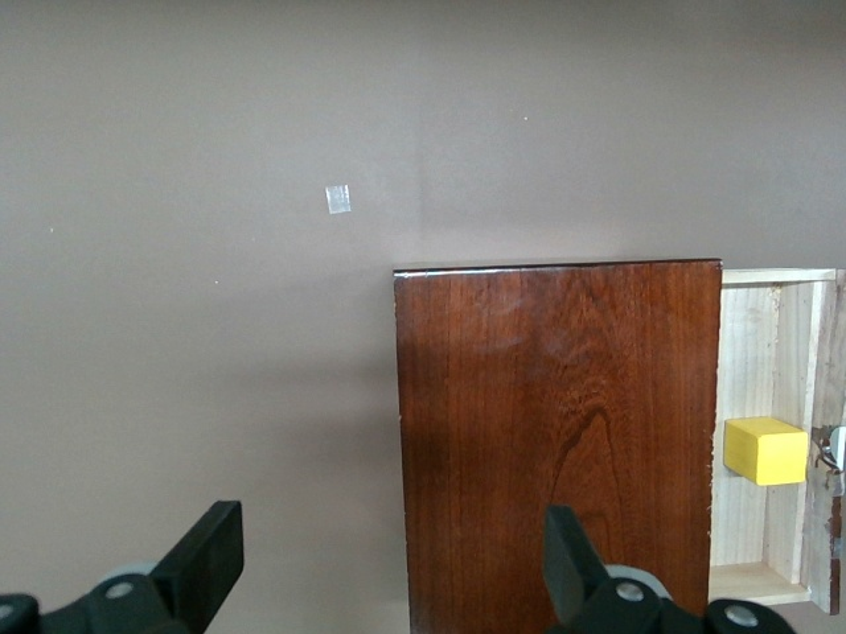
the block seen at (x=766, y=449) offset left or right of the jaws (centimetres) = 32.1 right
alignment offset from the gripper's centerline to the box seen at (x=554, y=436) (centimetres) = 11.0 right; 4.8 down
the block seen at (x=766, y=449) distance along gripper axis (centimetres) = 29.6
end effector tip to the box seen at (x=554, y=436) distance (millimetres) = 265
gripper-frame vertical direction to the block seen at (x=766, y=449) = down
